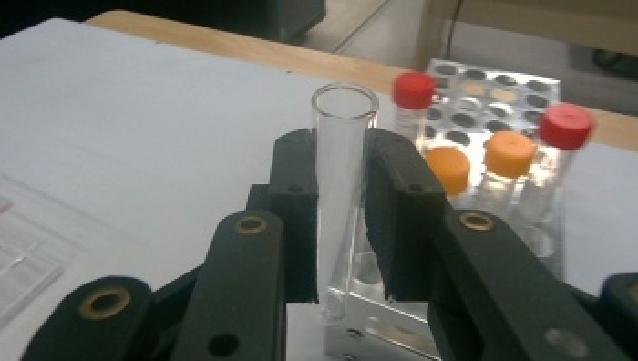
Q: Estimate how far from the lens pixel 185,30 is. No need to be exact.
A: 60 centimetres
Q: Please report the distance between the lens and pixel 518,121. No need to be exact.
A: 28 centimetres
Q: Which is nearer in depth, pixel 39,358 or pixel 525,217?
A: Pixel 39,358
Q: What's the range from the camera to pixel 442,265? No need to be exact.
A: 8 centimetres
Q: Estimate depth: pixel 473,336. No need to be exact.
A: 7 centimetres
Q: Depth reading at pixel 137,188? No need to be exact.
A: 33 centimetres
